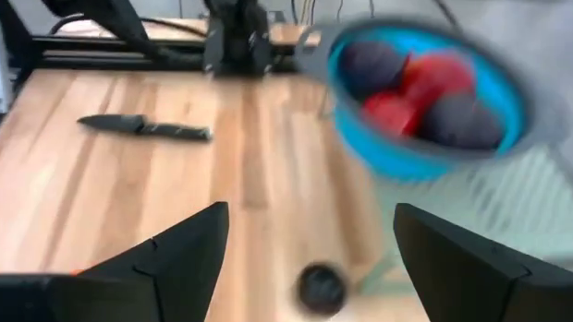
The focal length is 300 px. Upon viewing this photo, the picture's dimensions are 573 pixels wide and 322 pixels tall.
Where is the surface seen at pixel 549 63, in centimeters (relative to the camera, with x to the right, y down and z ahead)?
(185.1, -69.0, 212.0)

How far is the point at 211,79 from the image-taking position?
55.8cm

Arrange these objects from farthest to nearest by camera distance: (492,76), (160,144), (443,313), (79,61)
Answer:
(79,61) > (160,144) > (492,76) > (443,313)

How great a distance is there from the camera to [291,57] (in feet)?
1.959

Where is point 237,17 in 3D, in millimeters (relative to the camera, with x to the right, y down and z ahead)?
(-79, -235, 492)

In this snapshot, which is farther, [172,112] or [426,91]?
[172,112]

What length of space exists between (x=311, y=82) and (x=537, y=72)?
2246mm

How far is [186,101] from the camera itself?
518mm

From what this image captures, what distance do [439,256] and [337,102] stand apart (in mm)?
191

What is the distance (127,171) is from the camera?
42.6 cm

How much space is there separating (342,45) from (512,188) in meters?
0.264

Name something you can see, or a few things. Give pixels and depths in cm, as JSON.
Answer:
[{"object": "dark fruit", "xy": [321, 287], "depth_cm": 31.1}]

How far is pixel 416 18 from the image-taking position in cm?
32.4

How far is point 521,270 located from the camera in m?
0.061

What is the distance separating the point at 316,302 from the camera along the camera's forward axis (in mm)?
308

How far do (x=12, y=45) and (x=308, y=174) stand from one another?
1.698 ft

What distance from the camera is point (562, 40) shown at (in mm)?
2323
